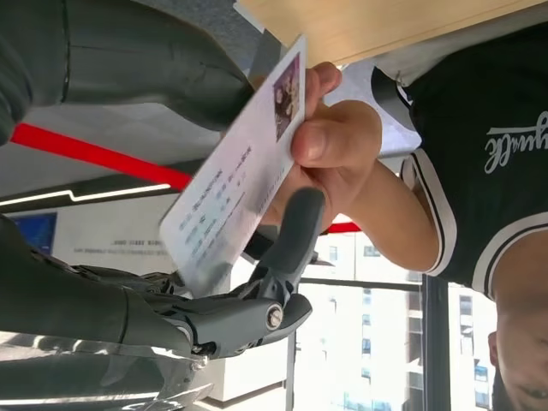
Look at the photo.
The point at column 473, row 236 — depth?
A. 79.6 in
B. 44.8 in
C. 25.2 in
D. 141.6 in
C.
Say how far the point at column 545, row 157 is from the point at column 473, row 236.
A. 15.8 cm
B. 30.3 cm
A.
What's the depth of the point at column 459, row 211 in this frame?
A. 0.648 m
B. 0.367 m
A.
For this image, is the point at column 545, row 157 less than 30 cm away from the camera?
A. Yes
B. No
B.
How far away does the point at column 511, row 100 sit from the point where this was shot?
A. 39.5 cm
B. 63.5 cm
B.
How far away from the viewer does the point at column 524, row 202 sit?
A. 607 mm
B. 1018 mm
A.
